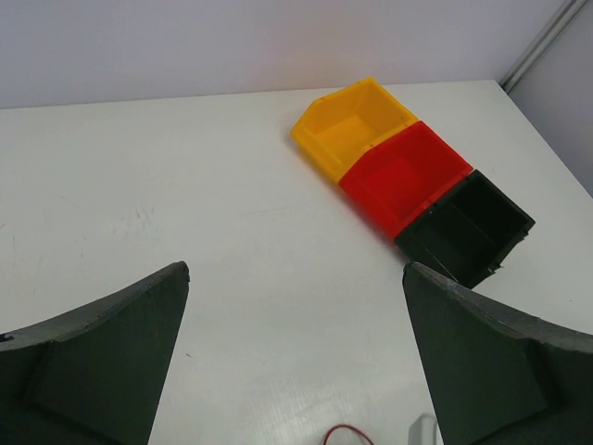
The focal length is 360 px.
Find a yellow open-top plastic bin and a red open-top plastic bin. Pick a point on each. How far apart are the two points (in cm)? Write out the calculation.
Yellow open-top plastic bin: at (353, 120), depth: about 68.1 cm
Red open-top plastic bin: at (398, 178), depth: about 63.0 cm
Gap in the image plane: about 13.6 cm
Depth gap = 68.1 - 63.0 = 5.1 cm
Distance = sqrt(gap in the image plane^2 + depth gap^2) = sqrt(13.6^2 + 5.1^2) = 14.5 cm
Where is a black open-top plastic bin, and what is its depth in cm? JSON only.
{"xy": [466, 234], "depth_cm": 59.7}
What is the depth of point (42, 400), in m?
0.065
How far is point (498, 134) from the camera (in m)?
0.761
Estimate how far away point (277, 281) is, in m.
0.491
